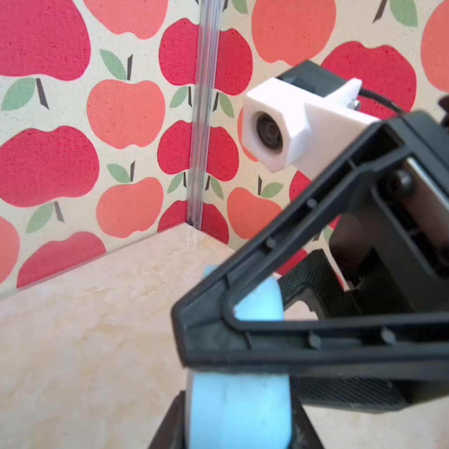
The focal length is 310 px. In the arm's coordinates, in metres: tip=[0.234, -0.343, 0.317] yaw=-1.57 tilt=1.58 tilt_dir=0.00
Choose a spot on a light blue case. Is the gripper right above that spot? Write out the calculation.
Light blue case: pixel (239, 439)
Where the gripper would land: (235, 406)
Offset right in the picture ≈ -0.001 m
Offset up in the picture ≈ -0.018 m
Picture right, in the arm's axes = (cos(yaw), sin(yaw)) = (cos(-1.57), sin(-1.57)) = (0.001, -1.000)
Picture up, in the arm's axes = (-sin(yaw), cos(yaw)) = (1.000, 0.001)
Move = offset right * picture right + offset up * picture up = -0.001 * (0.001, -1.000) + (-0.018) * (1.000, 0.001) = (-0.018, 0.001) m
Target = tip + move = (0.234, -0.343) + (-0.018, 0.001) = (0.216, -0.342) m
Length of the move = sqrt((-0.018)^2 + 0.001^2) = 0.018 m
Lined up (within 0.02 m)? 0.018 < 0.02, so yes
